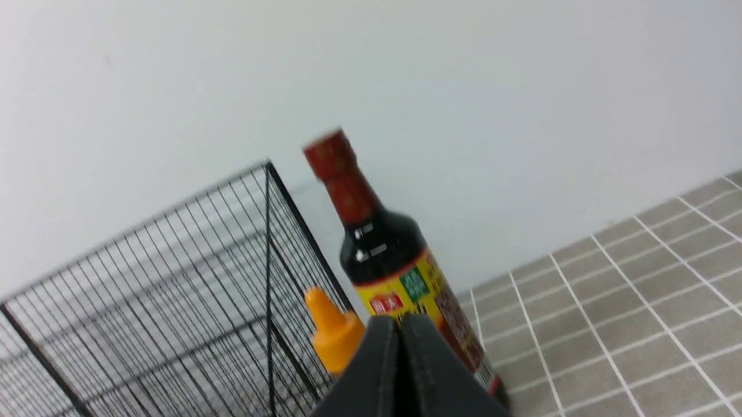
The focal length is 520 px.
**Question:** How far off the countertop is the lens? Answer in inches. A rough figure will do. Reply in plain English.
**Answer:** The camera is at 11 in.

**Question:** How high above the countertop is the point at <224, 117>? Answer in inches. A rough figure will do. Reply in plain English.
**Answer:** It's 12 in up.

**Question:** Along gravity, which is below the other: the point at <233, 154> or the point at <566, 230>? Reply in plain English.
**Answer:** The point at <566, 230> is lower.

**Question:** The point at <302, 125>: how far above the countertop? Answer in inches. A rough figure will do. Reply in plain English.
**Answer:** It's 10 in up.

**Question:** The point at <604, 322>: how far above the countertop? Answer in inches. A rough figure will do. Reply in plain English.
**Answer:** Its height is 0 in.

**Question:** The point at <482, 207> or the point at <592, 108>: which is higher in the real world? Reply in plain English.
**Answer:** The point at <592, 108> is higher.

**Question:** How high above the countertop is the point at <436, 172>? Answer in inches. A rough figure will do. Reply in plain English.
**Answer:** It's 6 in up.

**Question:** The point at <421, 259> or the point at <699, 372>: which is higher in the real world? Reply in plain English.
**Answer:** It's the point at <421, 259>.

